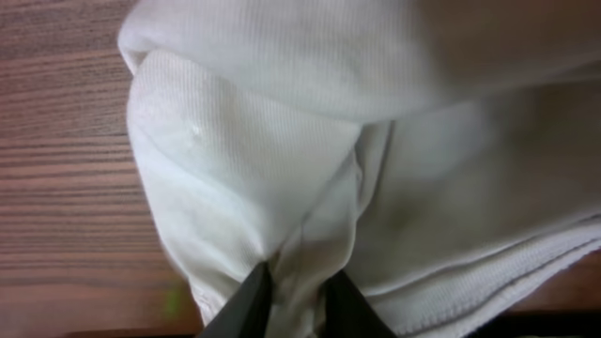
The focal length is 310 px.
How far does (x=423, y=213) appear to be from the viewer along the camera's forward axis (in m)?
0.110

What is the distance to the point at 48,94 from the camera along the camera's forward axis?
120 millimetres

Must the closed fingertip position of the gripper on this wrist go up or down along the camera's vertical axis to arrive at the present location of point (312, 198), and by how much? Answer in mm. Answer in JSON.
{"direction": "up", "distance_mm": 24}

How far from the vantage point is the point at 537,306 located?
271mm

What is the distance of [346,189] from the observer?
0.333 ft

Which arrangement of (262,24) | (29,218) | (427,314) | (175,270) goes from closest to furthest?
(262,24) < (427,314) < (29,218) < (175,270)

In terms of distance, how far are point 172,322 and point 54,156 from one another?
19.4cm

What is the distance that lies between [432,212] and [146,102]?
104 mm

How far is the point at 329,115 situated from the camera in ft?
0.310

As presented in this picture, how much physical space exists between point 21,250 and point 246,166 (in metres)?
0.192

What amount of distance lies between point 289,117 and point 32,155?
0.130m

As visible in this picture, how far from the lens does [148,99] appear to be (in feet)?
0.318

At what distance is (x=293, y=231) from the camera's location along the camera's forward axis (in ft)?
0.325

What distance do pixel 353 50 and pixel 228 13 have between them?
0.037m

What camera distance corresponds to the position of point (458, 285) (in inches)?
4.14

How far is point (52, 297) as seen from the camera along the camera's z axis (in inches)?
9.20

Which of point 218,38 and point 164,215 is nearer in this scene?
point 218,38

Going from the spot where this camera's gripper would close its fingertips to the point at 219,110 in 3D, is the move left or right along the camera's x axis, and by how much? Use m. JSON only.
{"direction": "left", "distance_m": 0.024}

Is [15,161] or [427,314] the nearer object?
[427,314]

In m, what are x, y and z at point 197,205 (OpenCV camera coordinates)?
(-0.036, 0.012, 0.105)

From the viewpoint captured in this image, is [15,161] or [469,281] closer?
[469,281]

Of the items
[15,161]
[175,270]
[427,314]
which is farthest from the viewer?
[175,270]

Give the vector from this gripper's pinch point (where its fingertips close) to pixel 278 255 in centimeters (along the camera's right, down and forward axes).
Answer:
(-0.6, -0.7, 0.1)

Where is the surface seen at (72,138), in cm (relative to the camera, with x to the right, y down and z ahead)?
(-10.2, -1.4, 13.5)

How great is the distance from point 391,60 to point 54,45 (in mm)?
116

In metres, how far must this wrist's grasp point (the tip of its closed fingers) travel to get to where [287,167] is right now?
0.035

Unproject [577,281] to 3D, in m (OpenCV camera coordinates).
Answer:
(0.219, 0.088, 0.240)
